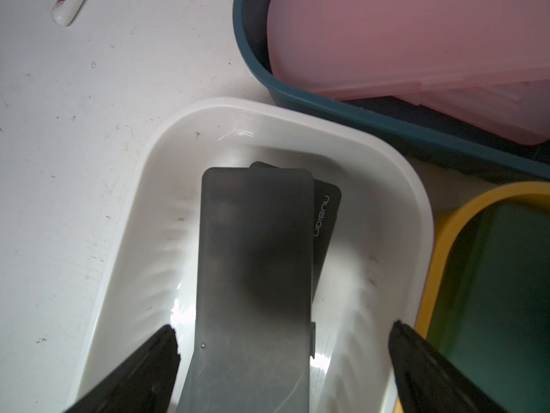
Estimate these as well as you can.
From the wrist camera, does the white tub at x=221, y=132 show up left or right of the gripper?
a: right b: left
b: left
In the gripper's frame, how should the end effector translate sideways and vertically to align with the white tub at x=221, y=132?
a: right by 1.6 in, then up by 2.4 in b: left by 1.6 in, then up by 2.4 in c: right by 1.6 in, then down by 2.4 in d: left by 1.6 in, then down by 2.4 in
b: left by 1.6 in, then up by 2.4 in
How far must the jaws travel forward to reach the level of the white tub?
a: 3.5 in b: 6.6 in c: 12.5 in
a: 3.5 in
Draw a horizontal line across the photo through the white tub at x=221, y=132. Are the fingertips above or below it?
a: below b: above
a: below
